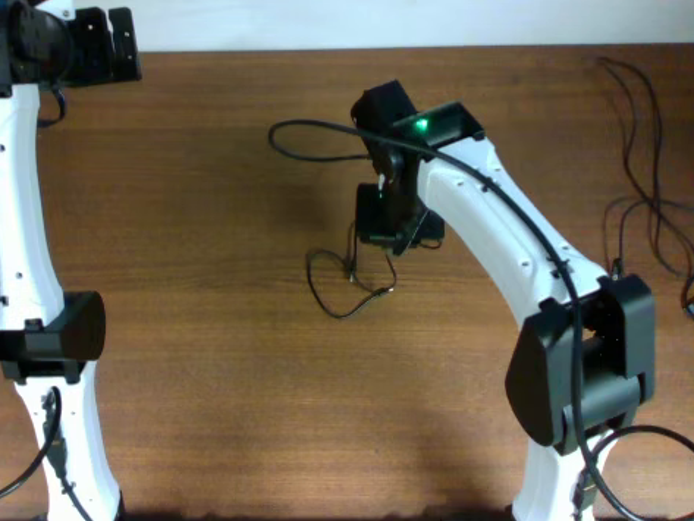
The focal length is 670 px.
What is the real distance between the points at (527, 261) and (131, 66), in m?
0.40
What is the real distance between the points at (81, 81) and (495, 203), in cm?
38.8
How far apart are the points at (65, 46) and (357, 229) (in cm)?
36.6
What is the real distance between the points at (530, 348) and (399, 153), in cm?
21.6
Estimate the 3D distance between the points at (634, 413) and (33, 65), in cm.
52.5
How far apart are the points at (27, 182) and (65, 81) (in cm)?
16.6
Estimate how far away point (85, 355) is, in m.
0.56
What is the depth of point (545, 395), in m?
0.49
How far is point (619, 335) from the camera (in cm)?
51.1
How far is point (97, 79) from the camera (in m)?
0.62
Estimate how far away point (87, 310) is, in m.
0.57
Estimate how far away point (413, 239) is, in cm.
78.4
